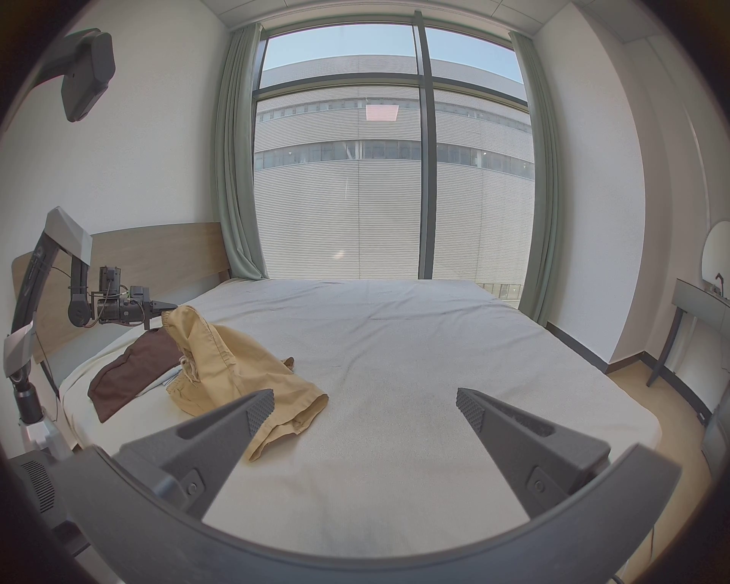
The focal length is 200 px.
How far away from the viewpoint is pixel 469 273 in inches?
57.24

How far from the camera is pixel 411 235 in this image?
4.915 feet

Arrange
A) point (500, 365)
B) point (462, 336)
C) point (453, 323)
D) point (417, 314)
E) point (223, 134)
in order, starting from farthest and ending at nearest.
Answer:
point (223, 134) > point (417, 314) > point (453, 323) > point (462, 336) > point (500, 365)

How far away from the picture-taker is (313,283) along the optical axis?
136.2cm

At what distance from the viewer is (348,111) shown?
1.200m

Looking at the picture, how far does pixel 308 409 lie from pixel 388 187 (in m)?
1.496

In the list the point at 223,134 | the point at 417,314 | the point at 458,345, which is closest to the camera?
the point at 458,345

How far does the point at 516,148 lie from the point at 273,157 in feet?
6.470

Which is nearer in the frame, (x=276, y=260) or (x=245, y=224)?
(x=245, y=224)

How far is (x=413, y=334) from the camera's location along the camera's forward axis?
2.246ft

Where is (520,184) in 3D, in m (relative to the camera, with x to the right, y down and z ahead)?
(1.262, -0.868, 1.200)

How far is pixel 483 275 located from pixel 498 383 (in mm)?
1269

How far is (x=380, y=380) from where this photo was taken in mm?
467

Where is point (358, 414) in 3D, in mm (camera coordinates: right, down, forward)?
(-11, 256, 369)

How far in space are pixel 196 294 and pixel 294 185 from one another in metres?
1.092

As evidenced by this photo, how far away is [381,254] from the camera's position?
1549mm

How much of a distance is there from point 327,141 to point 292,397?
1.659m

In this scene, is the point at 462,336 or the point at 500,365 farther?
the point at 462,336

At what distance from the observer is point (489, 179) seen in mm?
1225

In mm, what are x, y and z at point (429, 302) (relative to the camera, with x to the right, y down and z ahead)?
(337, 53, 982)

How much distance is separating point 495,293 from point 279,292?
1.675 metres

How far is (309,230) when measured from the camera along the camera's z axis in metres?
1.492

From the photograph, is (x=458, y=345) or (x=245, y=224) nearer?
(x=458, y=345)
